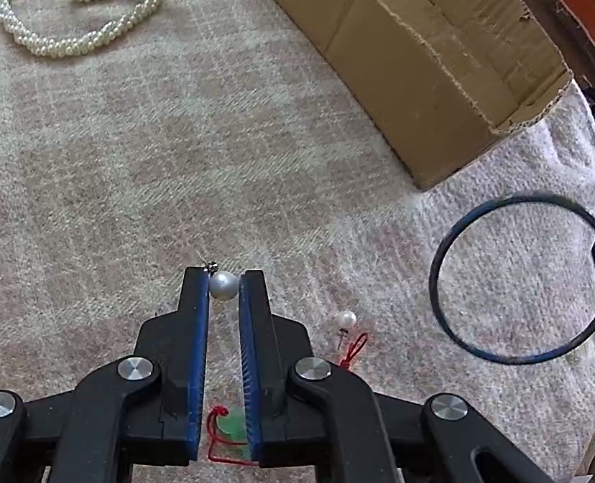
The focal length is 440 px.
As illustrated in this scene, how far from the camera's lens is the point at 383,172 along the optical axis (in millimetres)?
239

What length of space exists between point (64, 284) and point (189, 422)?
107mm

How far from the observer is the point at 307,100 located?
0.233 meters

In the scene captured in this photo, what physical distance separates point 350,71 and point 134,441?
223 millimetres

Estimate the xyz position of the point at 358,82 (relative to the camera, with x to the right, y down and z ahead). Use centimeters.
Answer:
(3.7, -8.8, 23.8)

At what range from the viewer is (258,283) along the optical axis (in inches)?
4.44

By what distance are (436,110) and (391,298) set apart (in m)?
0.095

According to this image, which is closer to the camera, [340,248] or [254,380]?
[254,380]

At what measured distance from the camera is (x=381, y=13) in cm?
19.6

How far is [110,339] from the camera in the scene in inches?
6.13

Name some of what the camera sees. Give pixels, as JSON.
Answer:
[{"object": "pearl earring", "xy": [223, 285]}, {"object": "blue bangle", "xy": [517, 279]}]

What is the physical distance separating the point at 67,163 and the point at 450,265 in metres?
0.200

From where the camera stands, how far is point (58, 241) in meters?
0.158

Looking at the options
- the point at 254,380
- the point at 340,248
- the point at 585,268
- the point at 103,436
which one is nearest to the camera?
the point at 103,436

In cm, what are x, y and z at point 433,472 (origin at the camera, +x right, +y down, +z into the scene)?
(2.6, 4.2, 7.0)

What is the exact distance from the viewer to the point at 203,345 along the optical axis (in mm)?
92

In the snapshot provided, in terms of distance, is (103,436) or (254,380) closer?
(103,436)

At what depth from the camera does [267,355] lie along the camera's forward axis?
0.292 ft
